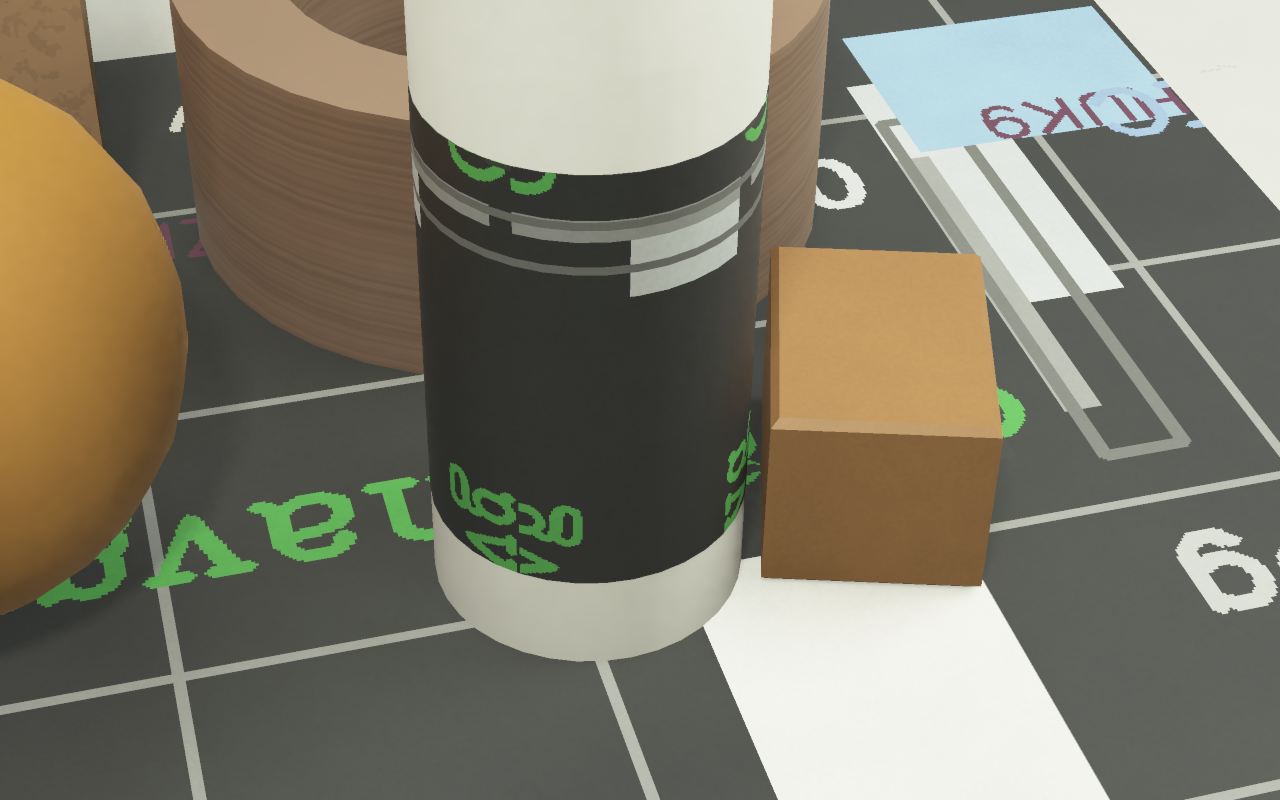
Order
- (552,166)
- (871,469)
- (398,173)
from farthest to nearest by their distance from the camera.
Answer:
(398,173) > (871,469) > (552,166)

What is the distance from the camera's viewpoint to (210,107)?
0.367m

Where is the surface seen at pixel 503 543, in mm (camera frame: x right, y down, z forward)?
(-19, 19, 312)

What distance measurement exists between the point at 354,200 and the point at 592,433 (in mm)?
78

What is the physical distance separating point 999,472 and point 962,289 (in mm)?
32

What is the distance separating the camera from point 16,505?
290 millimetres

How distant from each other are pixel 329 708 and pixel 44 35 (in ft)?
0.421

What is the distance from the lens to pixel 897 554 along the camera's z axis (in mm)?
330

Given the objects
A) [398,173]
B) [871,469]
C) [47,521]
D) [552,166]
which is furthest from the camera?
[398,173]

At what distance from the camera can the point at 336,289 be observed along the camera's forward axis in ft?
1.206

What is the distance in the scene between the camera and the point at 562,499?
30.3 cm

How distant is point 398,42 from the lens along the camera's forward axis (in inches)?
16.98

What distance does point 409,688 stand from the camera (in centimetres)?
31.7

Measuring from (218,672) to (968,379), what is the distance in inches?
4.43

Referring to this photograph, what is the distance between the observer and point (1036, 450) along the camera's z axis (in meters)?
0.360

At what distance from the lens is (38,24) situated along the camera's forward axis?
0.371m

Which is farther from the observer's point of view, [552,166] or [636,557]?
[636,557]

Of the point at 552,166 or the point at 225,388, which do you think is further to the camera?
the point at 225,388

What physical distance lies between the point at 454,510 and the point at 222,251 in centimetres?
9.2

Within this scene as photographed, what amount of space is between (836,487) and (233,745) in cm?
9.0

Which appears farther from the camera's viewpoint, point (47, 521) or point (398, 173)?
point (398, 173)

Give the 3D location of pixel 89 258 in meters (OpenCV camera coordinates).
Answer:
(-0.070, -0.018, 0.294)

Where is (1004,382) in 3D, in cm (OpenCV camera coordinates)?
(5.9, -0.3, 37.3)
